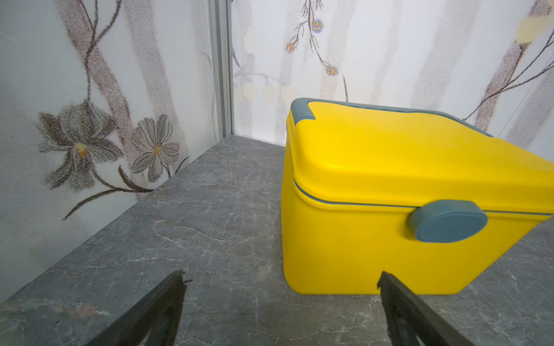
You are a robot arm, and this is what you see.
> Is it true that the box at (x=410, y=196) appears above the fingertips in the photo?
Yes
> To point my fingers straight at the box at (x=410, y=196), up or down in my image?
Up
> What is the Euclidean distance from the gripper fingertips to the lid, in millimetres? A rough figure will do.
93 mm
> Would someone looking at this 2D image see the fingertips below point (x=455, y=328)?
No
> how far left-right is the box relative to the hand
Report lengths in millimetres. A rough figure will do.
Right by 84 mm
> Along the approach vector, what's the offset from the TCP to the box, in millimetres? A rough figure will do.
43 mm
